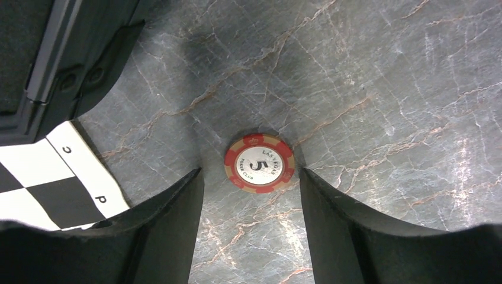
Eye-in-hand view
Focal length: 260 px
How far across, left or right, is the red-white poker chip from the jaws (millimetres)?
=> 4 mm right
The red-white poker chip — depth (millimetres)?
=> 142 mm
